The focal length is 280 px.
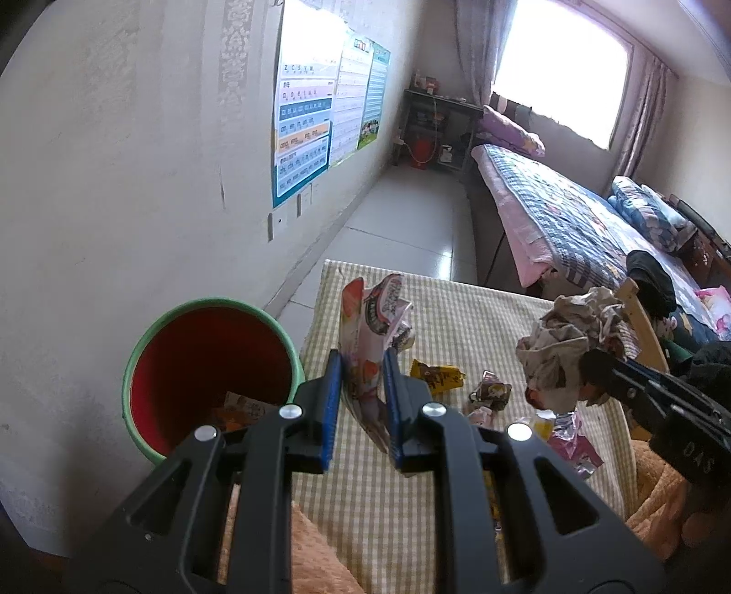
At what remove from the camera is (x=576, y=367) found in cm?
11.8

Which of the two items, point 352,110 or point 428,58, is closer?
point 352,110

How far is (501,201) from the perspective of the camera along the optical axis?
107.0cm

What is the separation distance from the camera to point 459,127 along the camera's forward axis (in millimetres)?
2266

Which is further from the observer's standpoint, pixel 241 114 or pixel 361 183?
pixel 361 183

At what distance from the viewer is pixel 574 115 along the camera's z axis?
1865mm

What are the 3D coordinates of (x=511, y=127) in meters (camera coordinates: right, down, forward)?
(1.214, -1.319, 1.809)

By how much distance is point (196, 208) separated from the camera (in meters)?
0.441

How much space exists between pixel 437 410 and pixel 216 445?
0.066 m

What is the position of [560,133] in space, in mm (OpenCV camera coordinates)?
(2010, -1580, 2029)

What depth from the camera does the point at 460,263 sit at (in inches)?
54.52

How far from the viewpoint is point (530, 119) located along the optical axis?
206.1cm

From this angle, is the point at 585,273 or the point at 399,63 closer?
the point at 585,273

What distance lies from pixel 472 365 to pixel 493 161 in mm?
1539

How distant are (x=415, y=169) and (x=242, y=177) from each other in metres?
2.135

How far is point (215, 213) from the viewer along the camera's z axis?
0.504m

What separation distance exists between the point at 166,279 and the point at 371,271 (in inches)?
14.87

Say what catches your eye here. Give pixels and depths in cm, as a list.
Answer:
- green-rimmed red bucket (206, 365): 39.8 cm
- bed (571, 219): 89.7 cm
